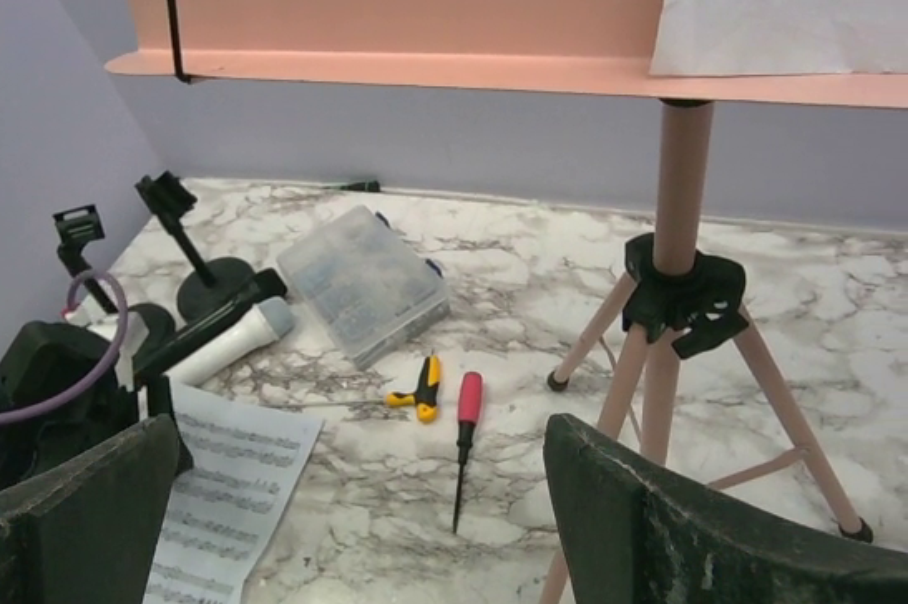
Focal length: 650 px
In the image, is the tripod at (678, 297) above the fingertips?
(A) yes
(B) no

(A)

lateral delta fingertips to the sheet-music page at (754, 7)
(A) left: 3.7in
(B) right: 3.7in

(B)

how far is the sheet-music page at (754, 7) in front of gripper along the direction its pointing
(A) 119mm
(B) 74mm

(B)

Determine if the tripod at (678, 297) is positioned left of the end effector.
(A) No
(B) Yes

(A)

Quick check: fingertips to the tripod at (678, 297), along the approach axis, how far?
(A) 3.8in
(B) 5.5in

(B)

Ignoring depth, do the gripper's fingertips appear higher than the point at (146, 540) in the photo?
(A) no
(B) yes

(B)

